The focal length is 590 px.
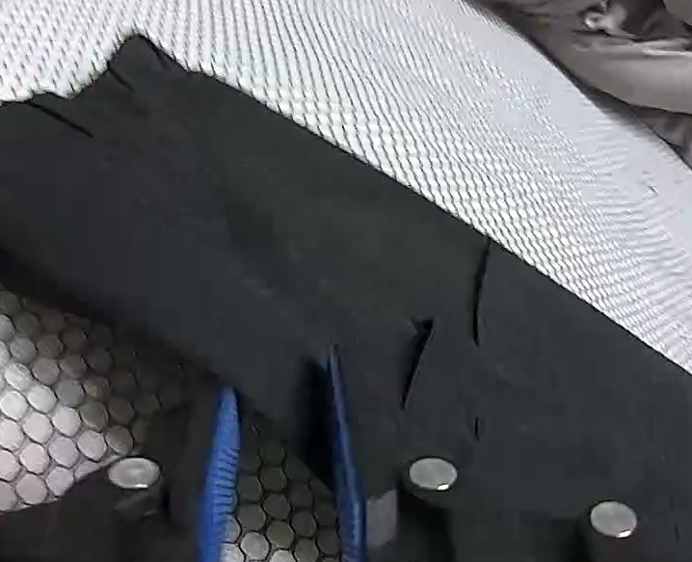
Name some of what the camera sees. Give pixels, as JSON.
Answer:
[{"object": "black pants", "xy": [266, 256]}]

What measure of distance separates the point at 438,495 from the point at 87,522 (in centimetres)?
4.7

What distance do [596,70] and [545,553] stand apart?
0.703 m

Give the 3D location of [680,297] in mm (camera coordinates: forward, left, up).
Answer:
(472, -300, -21)

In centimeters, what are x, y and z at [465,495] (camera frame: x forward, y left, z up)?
(7.9, -1.7, -3.0)

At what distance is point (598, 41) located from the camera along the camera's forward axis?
63.1 cm

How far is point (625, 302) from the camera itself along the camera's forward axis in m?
0.416

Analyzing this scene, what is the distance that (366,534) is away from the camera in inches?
2.97

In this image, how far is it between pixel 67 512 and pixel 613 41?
0.730m

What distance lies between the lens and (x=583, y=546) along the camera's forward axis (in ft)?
0.226

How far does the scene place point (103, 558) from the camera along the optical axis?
0.062 meters

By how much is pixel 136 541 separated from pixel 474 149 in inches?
15.77

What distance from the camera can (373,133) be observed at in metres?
0.375

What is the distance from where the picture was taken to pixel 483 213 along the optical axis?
386mm

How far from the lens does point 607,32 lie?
625 millimetres
